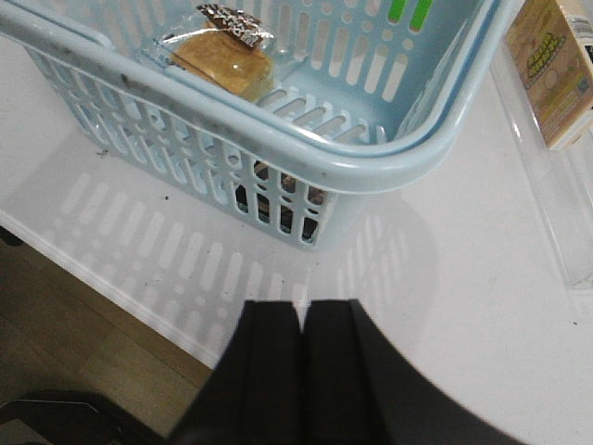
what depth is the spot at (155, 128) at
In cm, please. 30.9
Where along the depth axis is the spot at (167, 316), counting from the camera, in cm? 35.4
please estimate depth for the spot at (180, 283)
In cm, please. 36.6
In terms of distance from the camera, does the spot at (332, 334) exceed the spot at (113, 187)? no
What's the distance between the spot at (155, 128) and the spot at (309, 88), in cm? 19.7
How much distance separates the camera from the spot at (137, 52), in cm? 44.3
